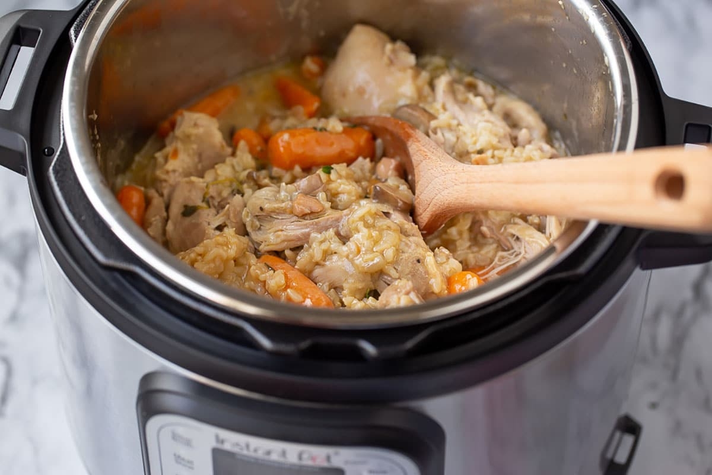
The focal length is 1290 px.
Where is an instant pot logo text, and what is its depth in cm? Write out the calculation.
Location: (276, 452)
Edges: (215, 442), (330, 460)
Span in the image = √((330 − 215)² + (460 − 442)²) = 116 px
Real span ≈ 3.9 cm
Depth = focal length × real span ÷ span in the image = 1290 × 3.9 ÷ 116 = 43.4 cm
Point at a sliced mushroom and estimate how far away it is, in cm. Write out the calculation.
Location: (392, 196)
Edges: (371, 188), (412, 205)
Span in the image = √((412 − 371)² + (205 − 188)²) = 44 px
Real span ≈ 1.8 cm
Depth = focal length × real span ÷ span in the image = 1290 × 1.8 ÷ 44 = 52.8 cm
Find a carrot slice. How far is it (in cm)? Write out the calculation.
Location: (318, 146)
Edges: (267, 151), (374, 143)
Span in the image = √((374 − 267)² + (151 − 143)²) = 107 px
Real span ≈ 4.8 cm
Depth = focal length × real span ÷ span in the image = 1290 × 4.8 ÷ 107 = 57.9 cm
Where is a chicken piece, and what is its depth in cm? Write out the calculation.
Location: (283, 220)
Edges: (242, 216), (339, 225)
Span in the image = √((339 − 242)² + (225 − 216)²) = 97 px
Real span ≈ 4.0 cm
Depth = focal length × real span ÷ span in the image = 1290 × 4.0 ÷ 97 = 53.2 cm
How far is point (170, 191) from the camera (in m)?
0.557
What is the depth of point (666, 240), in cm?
45.8
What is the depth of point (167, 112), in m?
0.602
